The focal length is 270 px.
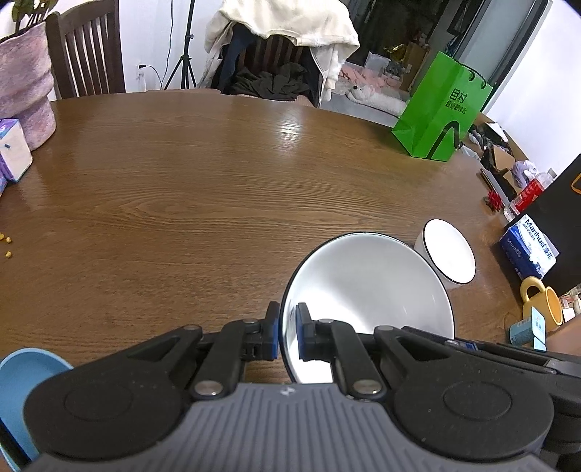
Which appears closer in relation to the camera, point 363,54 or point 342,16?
point 342,16

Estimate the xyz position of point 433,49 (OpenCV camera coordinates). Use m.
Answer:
(1.978, -2.648, 2.640)

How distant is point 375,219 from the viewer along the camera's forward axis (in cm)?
44.0

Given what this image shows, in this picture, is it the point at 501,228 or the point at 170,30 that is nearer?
the point at 501,228

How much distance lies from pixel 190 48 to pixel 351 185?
145.9 centimetres

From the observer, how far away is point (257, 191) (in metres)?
0.404

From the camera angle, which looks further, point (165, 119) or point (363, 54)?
point (363, 54)

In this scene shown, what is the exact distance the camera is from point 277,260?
0.346 metres

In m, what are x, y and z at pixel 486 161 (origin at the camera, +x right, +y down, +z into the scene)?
(1.188, -0.490, 1.263)

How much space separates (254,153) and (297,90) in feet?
2.943

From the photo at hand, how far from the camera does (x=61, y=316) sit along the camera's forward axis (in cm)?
22.2

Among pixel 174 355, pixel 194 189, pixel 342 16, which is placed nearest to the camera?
pixel 174 355

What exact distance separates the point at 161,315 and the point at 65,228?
0.642 ft

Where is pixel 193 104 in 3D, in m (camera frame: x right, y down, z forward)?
(-0.202, -0.291, 0.497)

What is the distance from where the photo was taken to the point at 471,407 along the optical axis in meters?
0.042

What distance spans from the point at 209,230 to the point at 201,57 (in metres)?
1.524

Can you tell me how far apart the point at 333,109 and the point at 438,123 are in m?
1.946

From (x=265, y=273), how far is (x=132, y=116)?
419mm

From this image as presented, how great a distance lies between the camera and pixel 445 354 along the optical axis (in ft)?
0.228

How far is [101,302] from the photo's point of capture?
0.251 m

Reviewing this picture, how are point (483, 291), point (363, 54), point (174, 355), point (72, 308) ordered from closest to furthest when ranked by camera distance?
1. point (174, 355)
2. point (72, 308)
3. point (483, 291)
4. point (363, 54)

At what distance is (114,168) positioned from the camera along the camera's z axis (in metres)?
0.355

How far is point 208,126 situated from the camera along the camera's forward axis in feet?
1.523
